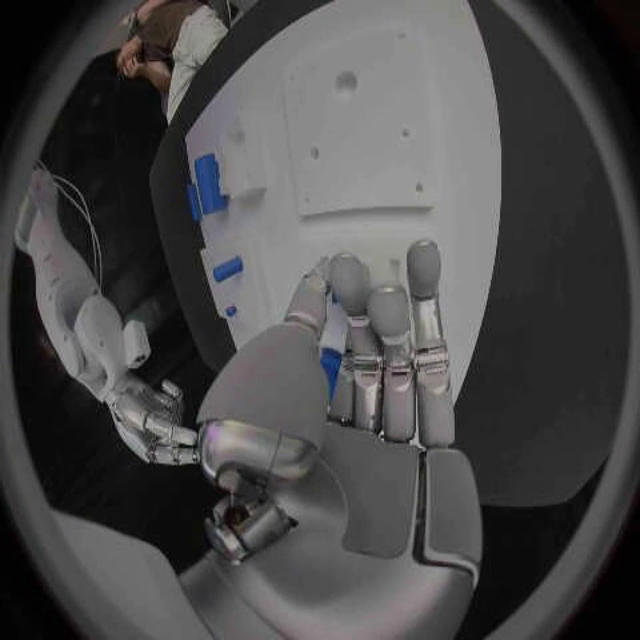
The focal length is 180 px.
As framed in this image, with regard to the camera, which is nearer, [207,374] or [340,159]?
[340,159]

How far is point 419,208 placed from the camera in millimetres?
107

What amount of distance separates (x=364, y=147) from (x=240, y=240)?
15.8cm

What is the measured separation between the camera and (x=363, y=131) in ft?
0.32

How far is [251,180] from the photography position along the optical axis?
0.482 ft

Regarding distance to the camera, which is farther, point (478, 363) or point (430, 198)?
point (478, 363)

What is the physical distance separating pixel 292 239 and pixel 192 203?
197mm

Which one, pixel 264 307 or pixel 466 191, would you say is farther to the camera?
pixel 264 307

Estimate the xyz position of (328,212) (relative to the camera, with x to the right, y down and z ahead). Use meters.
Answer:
(0.006, -0.073, 0.142)

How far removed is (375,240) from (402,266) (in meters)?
0.03

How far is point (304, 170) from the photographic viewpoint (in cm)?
13.0

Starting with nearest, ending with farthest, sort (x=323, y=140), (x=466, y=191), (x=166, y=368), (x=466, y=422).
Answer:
(x=466, y=191), (x=323, y=140), (x=466, y=422), (x=166, y=368)

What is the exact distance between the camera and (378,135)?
0.308 feet

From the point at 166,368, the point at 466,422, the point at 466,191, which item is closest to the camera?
the point at 466,191

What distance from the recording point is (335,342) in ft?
0.65

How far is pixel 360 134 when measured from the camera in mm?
98

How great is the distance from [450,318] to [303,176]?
15.3 centimetres

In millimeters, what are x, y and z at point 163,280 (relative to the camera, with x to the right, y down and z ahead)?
(-969, -194, 845)

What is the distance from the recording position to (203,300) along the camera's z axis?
0.36m

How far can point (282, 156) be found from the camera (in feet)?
0.46

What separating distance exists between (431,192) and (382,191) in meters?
0.03

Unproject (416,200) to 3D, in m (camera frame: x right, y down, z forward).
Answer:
(0.063, -0.063, 0.100)

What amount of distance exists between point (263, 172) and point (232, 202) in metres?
0.07
